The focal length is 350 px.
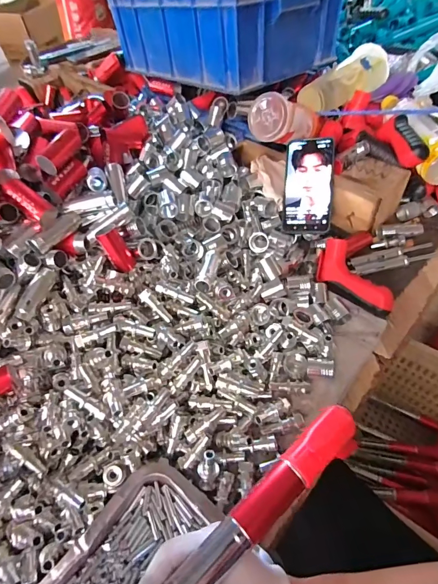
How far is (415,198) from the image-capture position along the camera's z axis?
2.001 feet

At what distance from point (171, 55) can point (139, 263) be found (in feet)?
1.526

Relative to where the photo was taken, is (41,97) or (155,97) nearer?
(155,97)

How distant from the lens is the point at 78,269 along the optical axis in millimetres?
486

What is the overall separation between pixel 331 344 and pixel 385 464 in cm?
56.6

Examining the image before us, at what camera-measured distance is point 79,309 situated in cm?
43.5

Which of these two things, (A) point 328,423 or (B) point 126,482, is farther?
(B) point 126,482

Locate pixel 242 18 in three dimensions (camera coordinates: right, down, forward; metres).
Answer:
(0.036, -0.422, 0.542)

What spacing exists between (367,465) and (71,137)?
911 millimetres

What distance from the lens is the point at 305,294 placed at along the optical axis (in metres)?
0.515

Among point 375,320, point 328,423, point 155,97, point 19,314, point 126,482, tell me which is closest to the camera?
point 328,423

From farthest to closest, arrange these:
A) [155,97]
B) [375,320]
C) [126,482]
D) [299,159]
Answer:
[155,97] > [299,159] > [375,320] > [126,482]

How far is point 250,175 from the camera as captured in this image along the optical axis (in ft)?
1.949

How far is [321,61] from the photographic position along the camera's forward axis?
2.296ft

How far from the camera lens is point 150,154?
0.598m

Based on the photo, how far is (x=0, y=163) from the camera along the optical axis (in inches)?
17.68

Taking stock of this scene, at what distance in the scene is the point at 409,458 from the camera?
2.736 ft

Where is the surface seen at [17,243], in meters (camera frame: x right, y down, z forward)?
(-0.253, -0.061, 0.442)

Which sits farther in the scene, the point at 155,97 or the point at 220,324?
the point at 155,97

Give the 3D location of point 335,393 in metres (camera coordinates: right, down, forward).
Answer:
(0.147, 0.128, 0.444)

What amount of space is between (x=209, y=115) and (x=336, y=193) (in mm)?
276

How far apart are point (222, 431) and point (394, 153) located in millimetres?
509

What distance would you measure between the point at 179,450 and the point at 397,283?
40.2 cm
